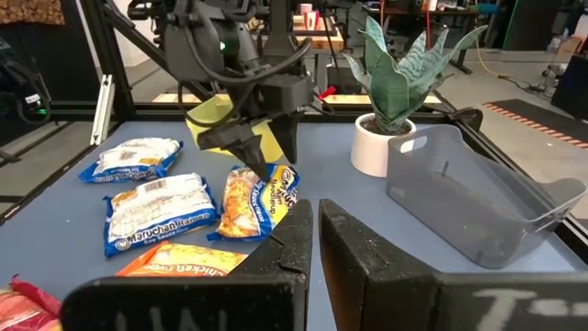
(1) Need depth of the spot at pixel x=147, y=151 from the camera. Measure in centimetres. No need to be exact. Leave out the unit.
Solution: 49
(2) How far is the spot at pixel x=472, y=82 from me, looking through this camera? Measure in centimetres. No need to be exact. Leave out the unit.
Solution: 354
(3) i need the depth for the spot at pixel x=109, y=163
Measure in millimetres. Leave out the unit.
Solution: 469
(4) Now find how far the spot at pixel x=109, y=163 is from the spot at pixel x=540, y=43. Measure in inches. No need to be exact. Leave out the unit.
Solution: 207
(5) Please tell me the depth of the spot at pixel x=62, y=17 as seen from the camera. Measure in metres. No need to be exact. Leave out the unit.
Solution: 2.37
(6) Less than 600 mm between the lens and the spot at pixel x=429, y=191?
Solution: Yes.
